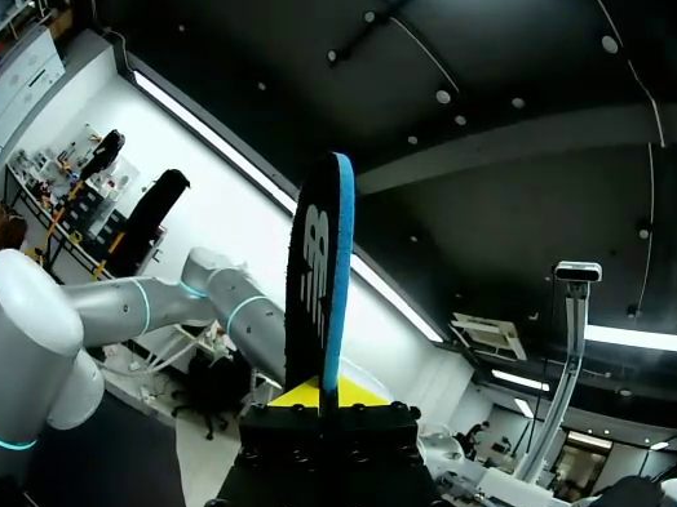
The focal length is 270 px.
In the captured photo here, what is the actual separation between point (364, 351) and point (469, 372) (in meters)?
2.484

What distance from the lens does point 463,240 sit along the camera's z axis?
122.11 inches

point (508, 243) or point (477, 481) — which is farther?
point (508, 243)

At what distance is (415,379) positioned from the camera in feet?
14.351

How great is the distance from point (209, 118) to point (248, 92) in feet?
1.863

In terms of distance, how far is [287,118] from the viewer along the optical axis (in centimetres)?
297.7

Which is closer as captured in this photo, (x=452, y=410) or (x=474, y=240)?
(x=474, y=240)

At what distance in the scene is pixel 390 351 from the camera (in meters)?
4.091

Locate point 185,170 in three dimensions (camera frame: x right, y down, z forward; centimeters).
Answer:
(-176.5, -99.3, 272.2)

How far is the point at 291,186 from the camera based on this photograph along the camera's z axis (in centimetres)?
304.3

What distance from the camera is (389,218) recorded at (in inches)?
143.95

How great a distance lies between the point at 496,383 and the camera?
441.7 cm

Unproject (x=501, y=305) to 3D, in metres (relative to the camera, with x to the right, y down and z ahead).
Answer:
(2.375, 0.708, 3.402)

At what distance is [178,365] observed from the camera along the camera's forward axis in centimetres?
252.2

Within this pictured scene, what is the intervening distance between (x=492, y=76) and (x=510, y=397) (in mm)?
5700

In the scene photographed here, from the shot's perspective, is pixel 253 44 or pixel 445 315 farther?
pixel 445 315

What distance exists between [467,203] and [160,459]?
3.028 m

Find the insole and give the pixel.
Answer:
[318, 279]
